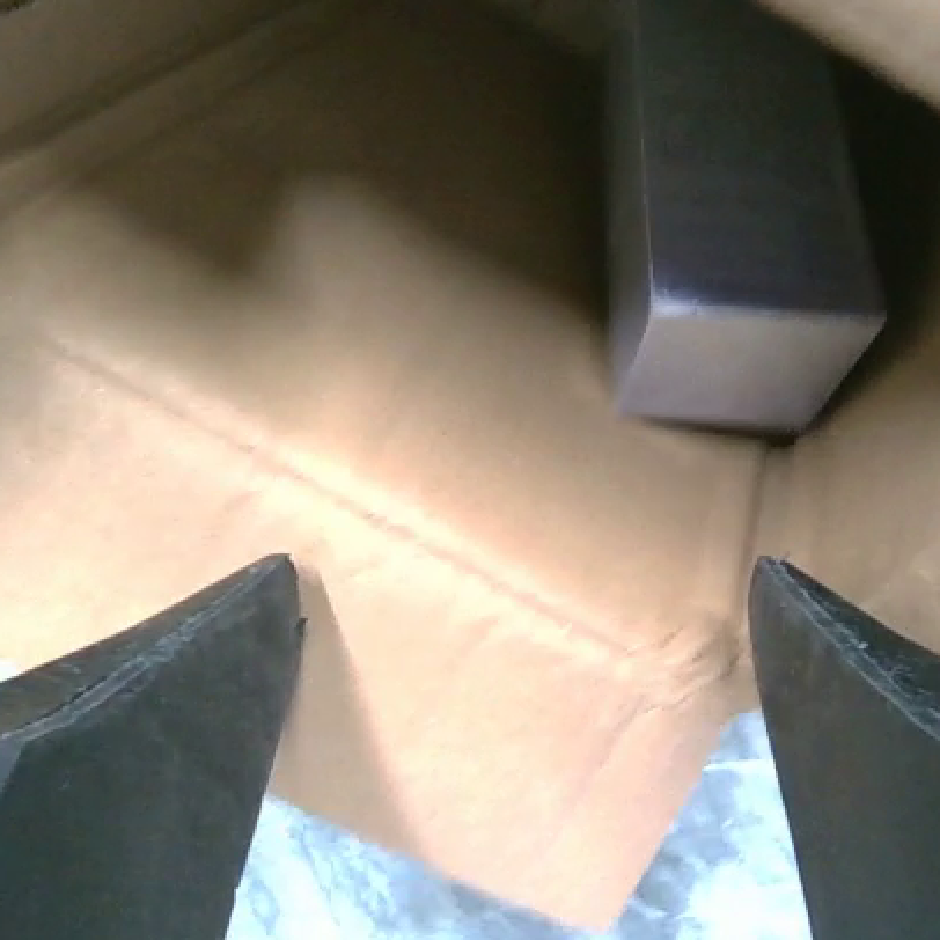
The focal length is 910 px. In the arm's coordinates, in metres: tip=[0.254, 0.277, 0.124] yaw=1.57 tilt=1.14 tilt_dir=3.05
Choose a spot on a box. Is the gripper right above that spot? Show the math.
Box: at (376, 380)
Spot straight below the gripper: (515, 583)
Error right in the image ≈ -0.025 m
Error up in the image ≈ 0.038 m
Image right, in the arm's axes = (cos(yaw), sin(yaw)) = (cos(1.57), sin(1.57)) = (0.001, 1.000)
Image up, in the arm's axes = (-sin(yaw), cos(yaw)) = (-1.000, 0.001)
Move = error right × image right + error up × image up = -0.025 × (0.001, 1.000) + 0.038 × (-1.000, 0.001) = (-0.038, -0.025) m
Target = tip + move = (0.254, 0.277) + (-0.038, -0.025) = (0.216, 0.252) m
Length of the move = √((-0.038)² + (-0.025)²) = 0.045 m
Lined up (within 0.02 m)? 0.045 ≥ 0.02, so no
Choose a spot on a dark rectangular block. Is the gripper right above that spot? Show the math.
Dark rectangular block: at (732, 221)
Spot straight below the gripper: (515, 583)
Error right in the image ≈ 0.039 m
Error up in the image ≈ 0.069 m
Image right, in the arm's axes = (cos(yaw), sin(yaw)) = (cos(1.57), sin(1.57)) = (0.001, 1.000)
Image up, in the arm's axes = (-sin(yaw), cos(yaw)) = (-1.000, 0.001)
Move = error right × image right + error up × image up = 0.039 × (0.001, 1.000) + 0.069 × (-1.000, 0.001) = (-0.069, 0.039) m
Target = tip + move = (0.254, 0.277) + (-0.069, 0.039) = (0.185, 0.316) m
Length of the move = √((-0.069)² + 0.039²) = 0.079 m
Lined up (within 0.02 m)? 0.079 ≥ 0.02, so no
